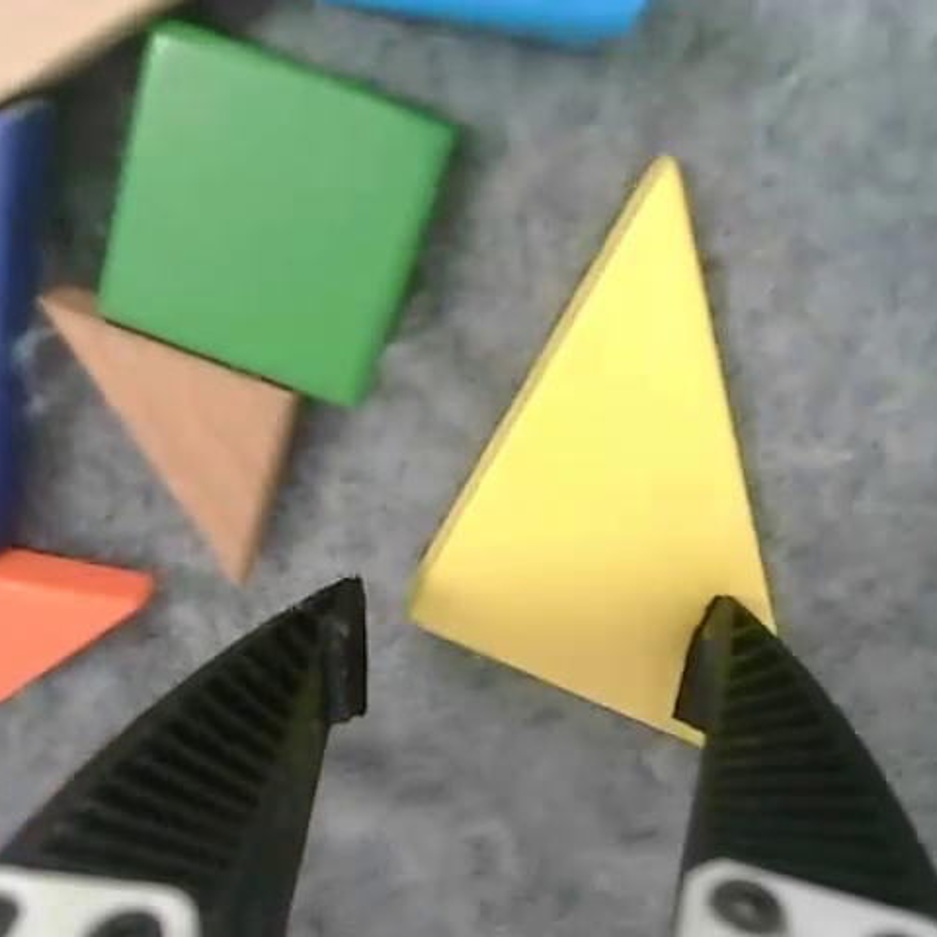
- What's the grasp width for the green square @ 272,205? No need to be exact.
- Something like 4 centimeters.
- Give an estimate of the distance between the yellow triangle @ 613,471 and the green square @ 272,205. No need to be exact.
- Just about 6 centimeters.
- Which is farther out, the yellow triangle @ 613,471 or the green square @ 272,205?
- Probably the yellow triangle.
